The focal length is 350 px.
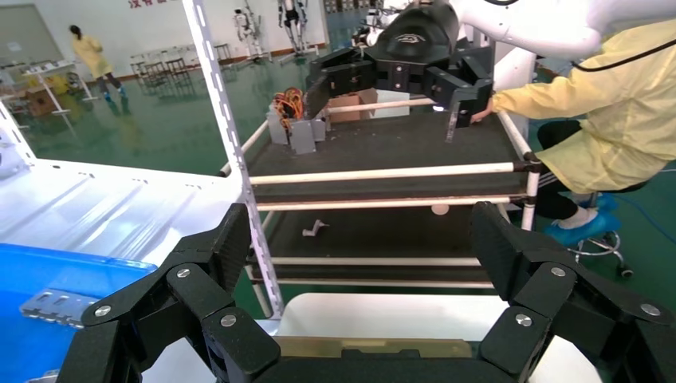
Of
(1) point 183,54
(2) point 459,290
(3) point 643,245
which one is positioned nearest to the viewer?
(2) point 459,290

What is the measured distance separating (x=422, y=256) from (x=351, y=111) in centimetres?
87.0

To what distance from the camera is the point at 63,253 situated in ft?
1.385

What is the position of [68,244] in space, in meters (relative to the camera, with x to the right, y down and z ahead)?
(-0.431, 0.078, 0.549)

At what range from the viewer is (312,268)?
66.16 inches

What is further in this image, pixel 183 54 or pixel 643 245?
pixel 183 54

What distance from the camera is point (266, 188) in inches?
51.22

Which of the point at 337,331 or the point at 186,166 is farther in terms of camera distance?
the point at 186,166

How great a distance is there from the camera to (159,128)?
187.14 inches

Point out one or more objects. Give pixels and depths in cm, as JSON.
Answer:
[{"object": "cart", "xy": [383, 144], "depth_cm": 161.8}]

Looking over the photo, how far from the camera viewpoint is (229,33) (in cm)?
635.5

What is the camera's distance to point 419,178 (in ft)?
4.191

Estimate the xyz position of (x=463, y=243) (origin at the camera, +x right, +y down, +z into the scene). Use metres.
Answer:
(0.600, 0.231, 1.666)

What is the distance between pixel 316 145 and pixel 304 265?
1.897 feet

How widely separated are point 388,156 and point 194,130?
12.937 feet

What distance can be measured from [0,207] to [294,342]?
58.8 cm

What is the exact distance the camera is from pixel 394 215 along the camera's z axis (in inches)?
73.87

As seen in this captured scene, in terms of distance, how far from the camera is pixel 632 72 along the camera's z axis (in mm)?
1286
